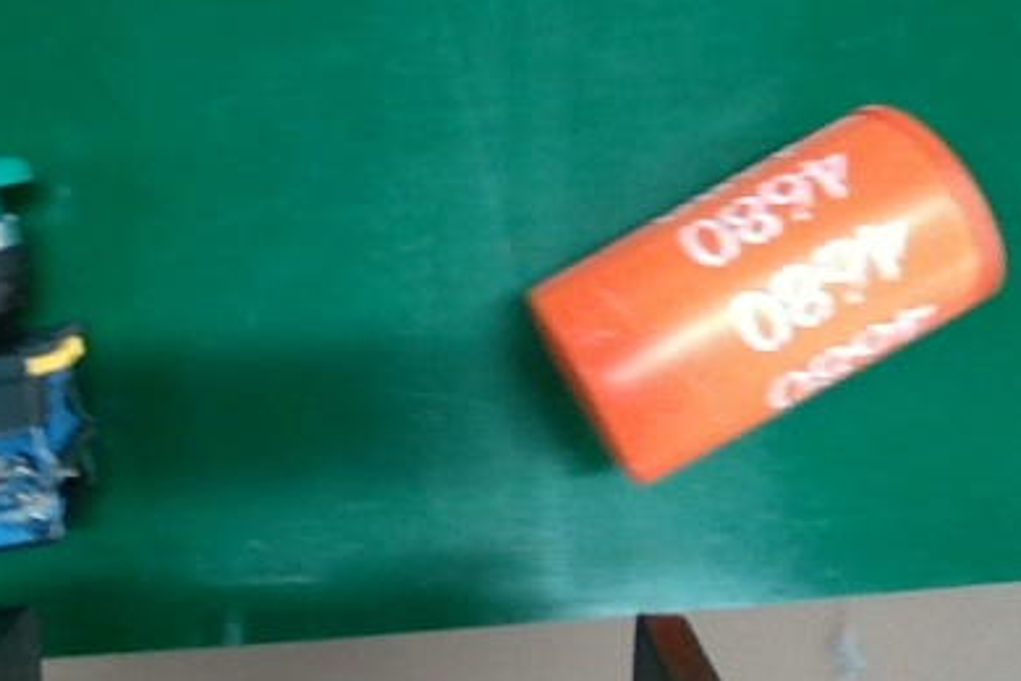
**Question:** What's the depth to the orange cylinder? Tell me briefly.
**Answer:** About 197 millimeters from the camera.

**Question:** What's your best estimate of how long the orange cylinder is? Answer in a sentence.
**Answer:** It measures roughly 91 millimeters.

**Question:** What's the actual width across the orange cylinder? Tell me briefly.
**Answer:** Maybe 46 millimeters.

